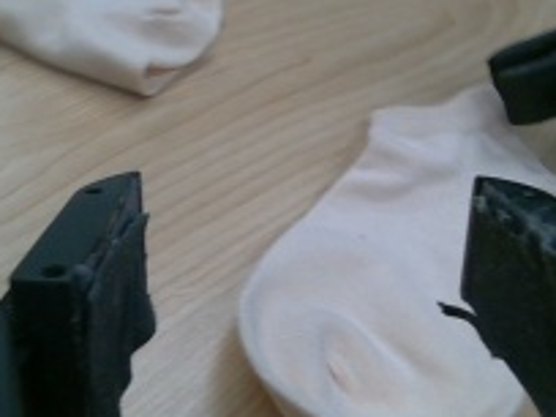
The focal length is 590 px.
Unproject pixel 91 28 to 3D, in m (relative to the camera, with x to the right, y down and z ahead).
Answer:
(-0.073, -0.070, 0.227)

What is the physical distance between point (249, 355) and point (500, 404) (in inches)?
2.79

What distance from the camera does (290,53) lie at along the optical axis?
0.944ft

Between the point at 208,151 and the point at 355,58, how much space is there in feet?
0.39

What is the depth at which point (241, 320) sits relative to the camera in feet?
0.51

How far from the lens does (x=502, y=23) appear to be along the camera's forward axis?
0.39 metres

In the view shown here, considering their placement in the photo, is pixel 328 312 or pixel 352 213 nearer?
pixel 328 312

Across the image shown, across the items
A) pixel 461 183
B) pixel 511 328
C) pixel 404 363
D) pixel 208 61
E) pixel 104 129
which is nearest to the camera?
pixel 511 328

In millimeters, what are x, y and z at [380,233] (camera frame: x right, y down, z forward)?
(35, 8, 204)

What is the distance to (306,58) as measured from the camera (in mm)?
289

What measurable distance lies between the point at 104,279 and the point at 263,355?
0.08 m

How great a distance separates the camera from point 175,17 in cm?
25.0

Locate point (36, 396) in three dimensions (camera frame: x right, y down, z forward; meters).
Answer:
(-0.030, 0.024, 0.073)

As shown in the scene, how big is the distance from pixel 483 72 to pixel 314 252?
7.65 inches

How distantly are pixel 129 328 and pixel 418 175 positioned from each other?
0.523 ft

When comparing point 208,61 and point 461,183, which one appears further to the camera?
point 208,61

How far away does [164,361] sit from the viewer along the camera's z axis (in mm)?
154

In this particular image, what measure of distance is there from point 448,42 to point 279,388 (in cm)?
26.4

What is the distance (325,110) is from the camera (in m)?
0.26

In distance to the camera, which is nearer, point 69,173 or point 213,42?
point 69,173

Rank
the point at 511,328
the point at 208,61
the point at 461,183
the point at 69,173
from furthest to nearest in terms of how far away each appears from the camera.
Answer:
1. the point at 208,61
2. the point at 461,183
3. the point at 69,173
4. the point at 511,328

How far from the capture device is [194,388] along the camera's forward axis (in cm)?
15.1

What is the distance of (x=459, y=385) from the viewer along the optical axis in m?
0.17
